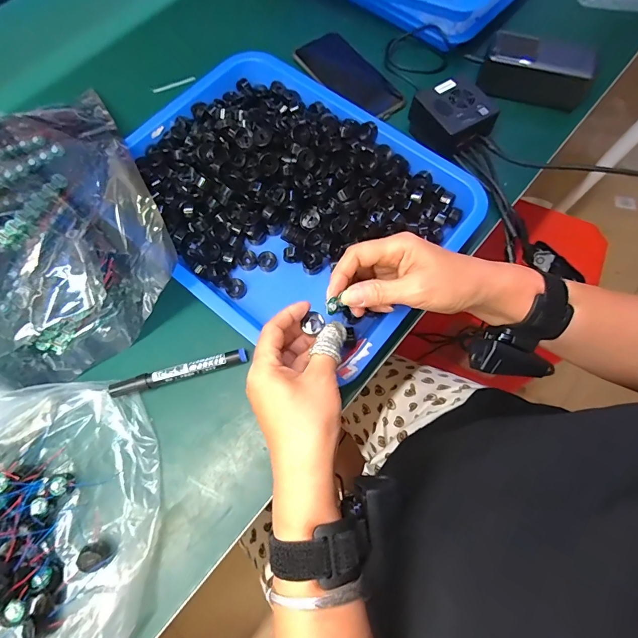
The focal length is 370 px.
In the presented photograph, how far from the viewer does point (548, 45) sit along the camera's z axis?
44.7cm

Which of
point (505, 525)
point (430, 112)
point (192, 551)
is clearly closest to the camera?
point (505, 525)

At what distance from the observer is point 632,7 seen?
536 millimetres

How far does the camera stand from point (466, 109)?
0.437m

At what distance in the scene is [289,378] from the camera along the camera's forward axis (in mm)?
271

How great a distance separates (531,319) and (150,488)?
0.369m

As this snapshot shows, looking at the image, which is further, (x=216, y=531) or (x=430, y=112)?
(x=430, y=112)

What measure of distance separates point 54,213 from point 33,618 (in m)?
0.380

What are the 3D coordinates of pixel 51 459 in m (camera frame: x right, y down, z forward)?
(-0.254, 0.134, 0.356)

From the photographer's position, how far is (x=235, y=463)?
354 mm

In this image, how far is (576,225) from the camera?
2.287 feet

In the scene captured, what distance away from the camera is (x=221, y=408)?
373 millimetres

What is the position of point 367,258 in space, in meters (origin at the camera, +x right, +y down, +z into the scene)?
(0.039, -0.049, 0.305)

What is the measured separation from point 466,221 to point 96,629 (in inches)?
20.57

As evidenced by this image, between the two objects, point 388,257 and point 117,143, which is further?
point 117,143

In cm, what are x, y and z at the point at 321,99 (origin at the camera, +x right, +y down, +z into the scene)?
(0.3, -27.4, 46.7)

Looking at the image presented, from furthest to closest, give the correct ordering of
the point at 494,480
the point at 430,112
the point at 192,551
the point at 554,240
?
the point at 554,240 > the point at 430,112 > the point at 192,551 > the point at 494,480

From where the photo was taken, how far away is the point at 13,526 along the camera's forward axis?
1.053 feet

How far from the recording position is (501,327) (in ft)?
1.124

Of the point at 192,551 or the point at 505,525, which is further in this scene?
the point at 192,551

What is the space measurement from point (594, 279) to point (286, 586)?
2.333ft

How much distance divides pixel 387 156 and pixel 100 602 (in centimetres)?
52.6

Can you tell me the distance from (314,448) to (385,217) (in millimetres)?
257
